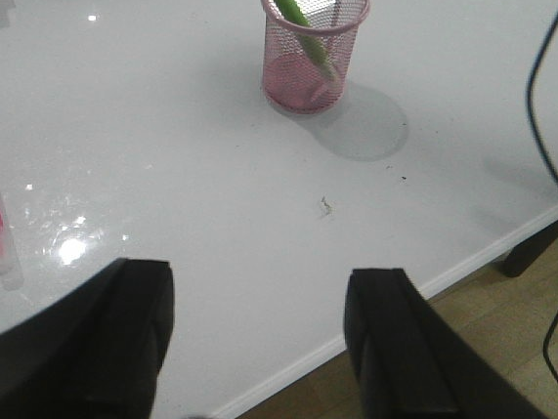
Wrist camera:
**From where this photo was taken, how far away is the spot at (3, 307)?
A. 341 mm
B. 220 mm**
A

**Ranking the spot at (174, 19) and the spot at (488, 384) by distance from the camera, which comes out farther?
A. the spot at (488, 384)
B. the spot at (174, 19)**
B

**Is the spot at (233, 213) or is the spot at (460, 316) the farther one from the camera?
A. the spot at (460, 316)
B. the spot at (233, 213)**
A

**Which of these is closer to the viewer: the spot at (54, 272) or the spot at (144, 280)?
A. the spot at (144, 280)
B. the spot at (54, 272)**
A

